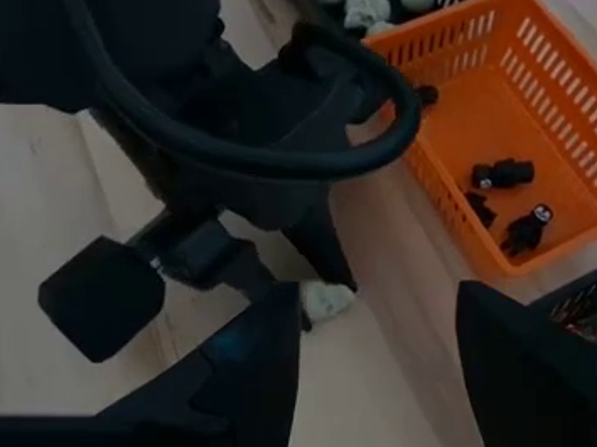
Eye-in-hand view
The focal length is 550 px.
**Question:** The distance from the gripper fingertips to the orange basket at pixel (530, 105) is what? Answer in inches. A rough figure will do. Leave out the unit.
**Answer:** 11

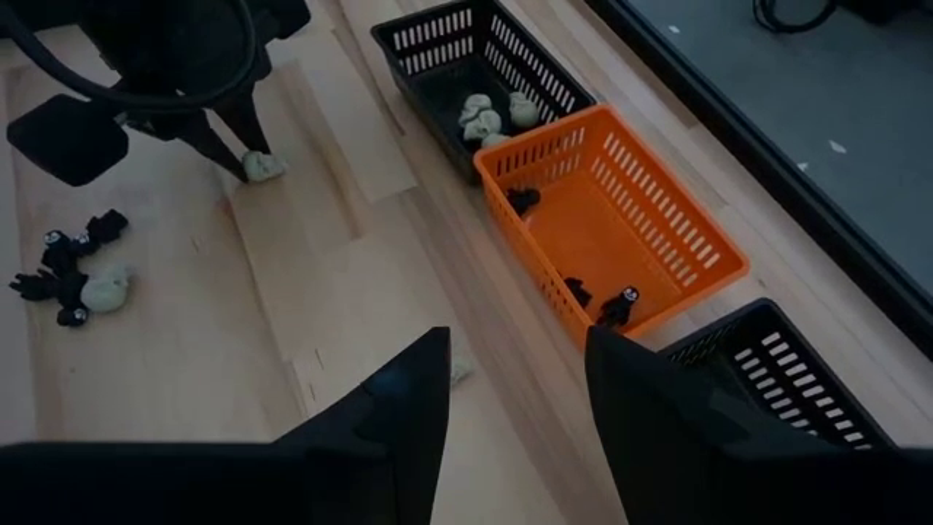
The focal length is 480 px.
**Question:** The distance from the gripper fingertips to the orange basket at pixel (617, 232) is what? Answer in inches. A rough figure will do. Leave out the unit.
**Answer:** 11

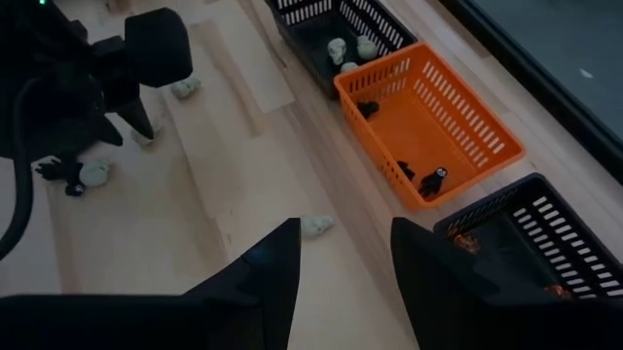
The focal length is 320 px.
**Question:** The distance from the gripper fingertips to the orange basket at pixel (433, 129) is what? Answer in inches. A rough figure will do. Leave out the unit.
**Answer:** 11

